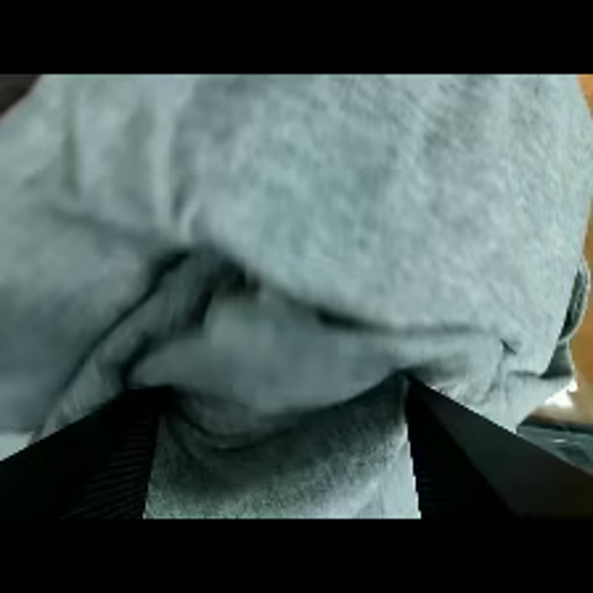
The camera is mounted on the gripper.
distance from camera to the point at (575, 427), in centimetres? About 35cm.
